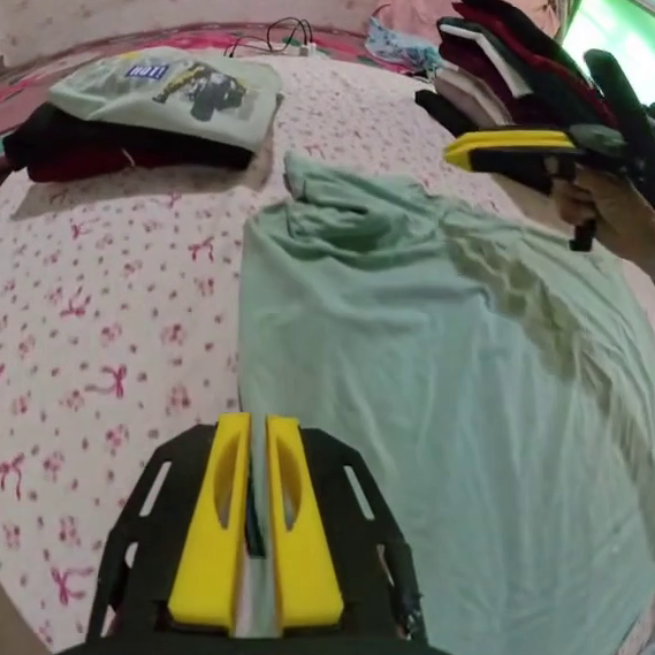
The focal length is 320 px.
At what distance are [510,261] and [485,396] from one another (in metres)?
0.220

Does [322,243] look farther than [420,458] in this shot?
Yes

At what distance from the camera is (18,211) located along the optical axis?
293mm

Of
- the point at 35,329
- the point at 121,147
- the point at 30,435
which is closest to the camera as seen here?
the point at 30,435

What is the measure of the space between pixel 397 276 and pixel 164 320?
0.220m

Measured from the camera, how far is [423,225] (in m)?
0.386

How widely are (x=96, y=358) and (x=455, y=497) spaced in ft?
1.002

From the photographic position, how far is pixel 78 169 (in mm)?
317

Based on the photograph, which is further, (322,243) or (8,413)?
(322,243)

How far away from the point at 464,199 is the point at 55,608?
0.653m

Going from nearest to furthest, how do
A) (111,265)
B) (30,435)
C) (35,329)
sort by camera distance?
(30,435) → (35,329) → (111,265)

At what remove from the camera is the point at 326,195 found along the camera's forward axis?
32.8 centimetres

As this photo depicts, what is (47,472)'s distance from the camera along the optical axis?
155 mm

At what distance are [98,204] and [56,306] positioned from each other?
153 mm

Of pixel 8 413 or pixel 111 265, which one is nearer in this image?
pixel 8 413

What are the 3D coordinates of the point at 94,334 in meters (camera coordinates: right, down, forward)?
(-0.189, -0.005, 0.224)

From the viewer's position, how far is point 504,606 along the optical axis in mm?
180

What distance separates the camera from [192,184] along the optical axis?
353 millimetres

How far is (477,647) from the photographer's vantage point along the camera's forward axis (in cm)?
15.7

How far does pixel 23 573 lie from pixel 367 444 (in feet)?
0.908

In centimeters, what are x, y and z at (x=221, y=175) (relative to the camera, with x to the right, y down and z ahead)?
(-11.8, -19.1, 37.1)

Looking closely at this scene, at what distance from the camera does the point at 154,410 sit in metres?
0.203

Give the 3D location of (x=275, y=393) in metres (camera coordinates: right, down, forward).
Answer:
(-0.037, 0.047, 0.230)
